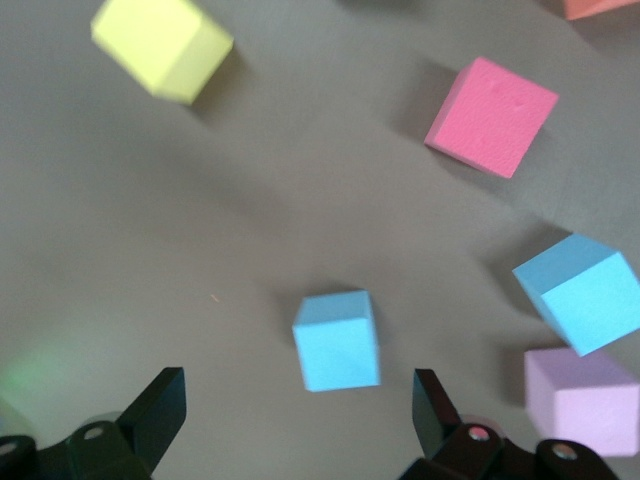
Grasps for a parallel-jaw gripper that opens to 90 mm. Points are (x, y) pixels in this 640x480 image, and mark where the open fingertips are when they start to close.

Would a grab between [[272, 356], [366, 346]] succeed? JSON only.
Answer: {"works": false, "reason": "finger_hits_object"}

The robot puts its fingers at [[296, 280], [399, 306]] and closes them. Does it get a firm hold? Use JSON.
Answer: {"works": false, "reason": "slips"}

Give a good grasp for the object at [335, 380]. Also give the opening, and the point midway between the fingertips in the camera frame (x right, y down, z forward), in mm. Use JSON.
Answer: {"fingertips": [[295, 343], [385, 332]], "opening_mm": 79, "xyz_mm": [14, 81, 335]}

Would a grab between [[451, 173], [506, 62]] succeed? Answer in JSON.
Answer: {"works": true}

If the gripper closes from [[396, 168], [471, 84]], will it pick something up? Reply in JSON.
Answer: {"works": false, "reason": "finger_hits_object"}

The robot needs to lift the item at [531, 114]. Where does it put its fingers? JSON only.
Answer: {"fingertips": [[457, 174], [501, 62]]}

